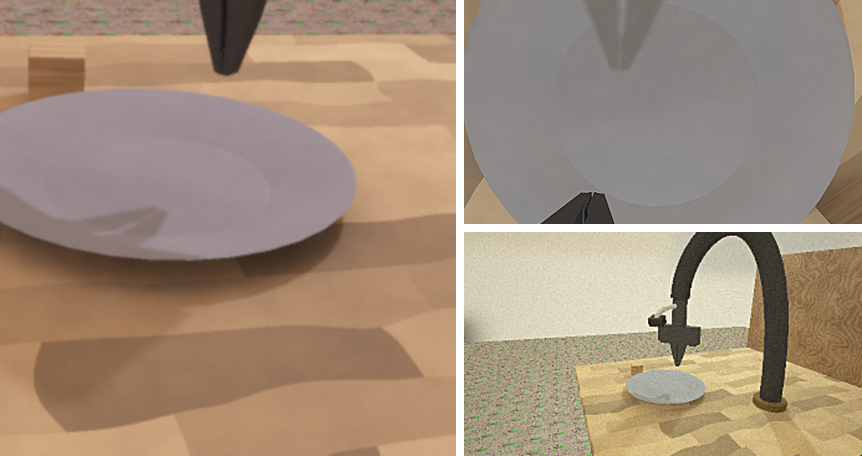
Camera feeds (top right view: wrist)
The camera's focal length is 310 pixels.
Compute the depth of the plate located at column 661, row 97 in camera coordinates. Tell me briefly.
The distance between the lens and the plate located at column 661, row 97 is 21.3 centimeters.

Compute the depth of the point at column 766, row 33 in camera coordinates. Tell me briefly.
The distance between the lens and the point at column 766, row 33 is 19.7 centimeters.

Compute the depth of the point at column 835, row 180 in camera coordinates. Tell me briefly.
The distance between the lens and the point at column 835, row 180 is 22.9 centimeters.

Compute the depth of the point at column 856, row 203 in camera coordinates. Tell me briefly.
The distance between the lens and the point at column 856, row 203 is 21.1 centimeters.

